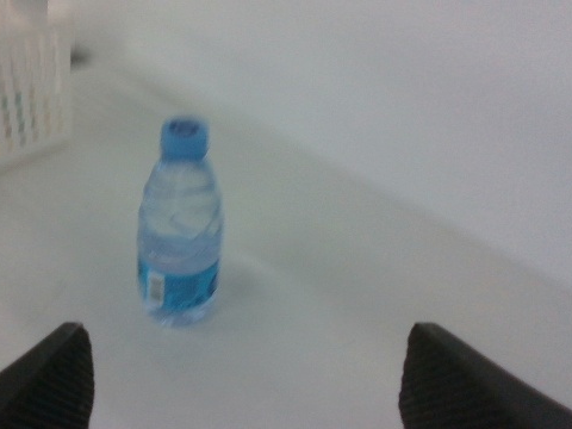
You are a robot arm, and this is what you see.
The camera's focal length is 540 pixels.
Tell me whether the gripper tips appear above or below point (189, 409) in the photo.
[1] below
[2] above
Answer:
[2] above
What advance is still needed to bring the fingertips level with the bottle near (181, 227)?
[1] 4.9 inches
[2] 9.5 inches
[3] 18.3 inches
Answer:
[2] 9.5 inches
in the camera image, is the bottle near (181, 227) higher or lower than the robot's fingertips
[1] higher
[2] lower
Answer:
[1] higher
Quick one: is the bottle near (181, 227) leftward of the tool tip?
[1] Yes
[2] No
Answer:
[1] Yes
